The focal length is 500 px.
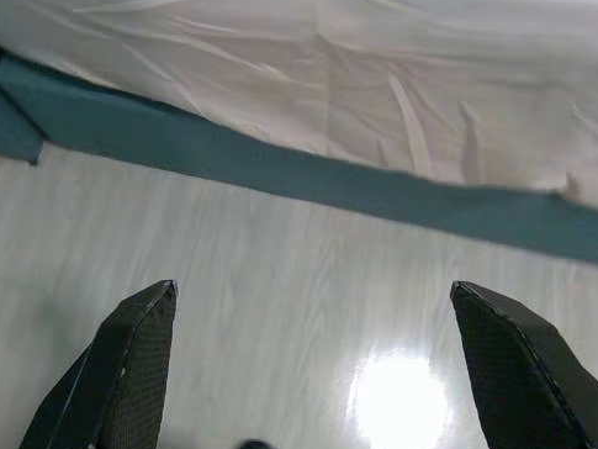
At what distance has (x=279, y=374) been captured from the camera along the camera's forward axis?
71.0 centimetres

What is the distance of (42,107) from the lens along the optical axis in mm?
678

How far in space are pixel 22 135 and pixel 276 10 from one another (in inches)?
19.98

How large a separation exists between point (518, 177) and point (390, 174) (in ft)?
0.48

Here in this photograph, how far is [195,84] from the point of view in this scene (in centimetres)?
52.6

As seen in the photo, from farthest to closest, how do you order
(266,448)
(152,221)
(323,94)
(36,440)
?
(152,221) → (266,448) → (323,94) → (36,440)

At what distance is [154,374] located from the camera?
0.09 m

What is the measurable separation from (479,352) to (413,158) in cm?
46.4

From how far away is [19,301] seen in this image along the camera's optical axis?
740mm

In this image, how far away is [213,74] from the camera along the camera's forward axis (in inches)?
19.94

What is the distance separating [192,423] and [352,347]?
24.7cm

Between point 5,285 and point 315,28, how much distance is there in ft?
2.03

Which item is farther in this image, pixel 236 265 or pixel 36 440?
pixel 236 265

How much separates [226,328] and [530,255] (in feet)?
1.53

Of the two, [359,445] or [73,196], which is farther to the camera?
[73,196]

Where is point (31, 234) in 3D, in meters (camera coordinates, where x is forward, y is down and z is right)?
(0.771, 0.017, -0.421)

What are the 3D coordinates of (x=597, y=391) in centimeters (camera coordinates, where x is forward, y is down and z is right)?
(7.5, 2.4, 4.3)

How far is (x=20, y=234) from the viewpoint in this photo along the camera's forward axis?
77.1 centimetres

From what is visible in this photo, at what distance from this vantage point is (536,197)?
1.940 feet

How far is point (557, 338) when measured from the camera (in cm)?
8.5

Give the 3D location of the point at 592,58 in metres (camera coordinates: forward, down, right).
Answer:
(0.398, -0.126, 0.223)

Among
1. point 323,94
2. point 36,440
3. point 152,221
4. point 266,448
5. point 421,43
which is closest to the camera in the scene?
point 36,440

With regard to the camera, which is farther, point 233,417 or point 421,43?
point 233,417
